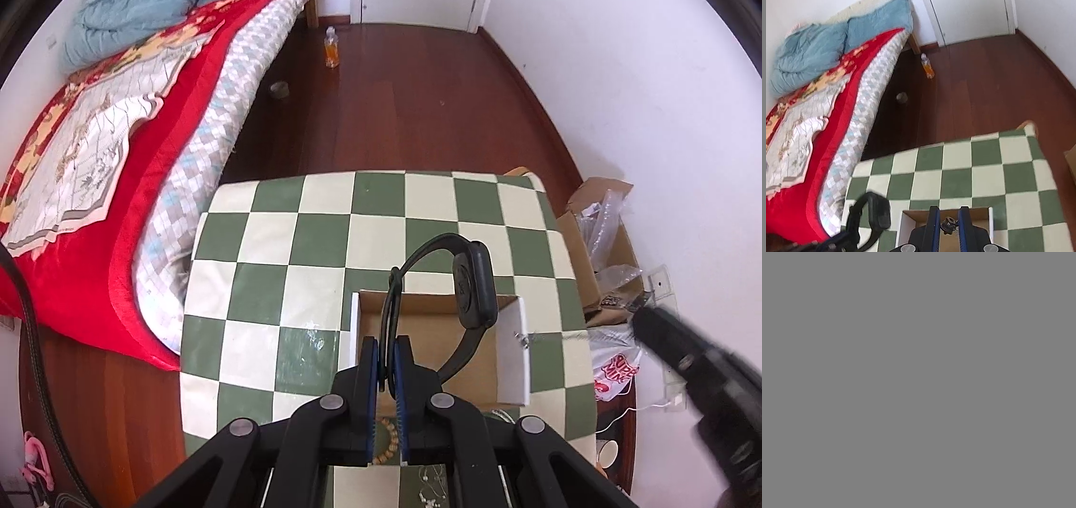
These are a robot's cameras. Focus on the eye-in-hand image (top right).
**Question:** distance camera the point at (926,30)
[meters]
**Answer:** about 2.044 m

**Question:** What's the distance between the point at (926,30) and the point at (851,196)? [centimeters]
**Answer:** about 203.9 cm

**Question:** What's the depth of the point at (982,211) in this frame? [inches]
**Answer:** about 12.0 in

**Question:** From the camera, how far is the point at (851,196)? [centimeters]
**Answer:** about 51.6 cm

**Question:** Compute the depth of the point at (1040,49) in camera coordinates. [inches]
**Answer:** about 55.1 in

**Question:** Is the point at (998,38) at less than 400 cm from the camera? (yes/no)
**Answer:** yes

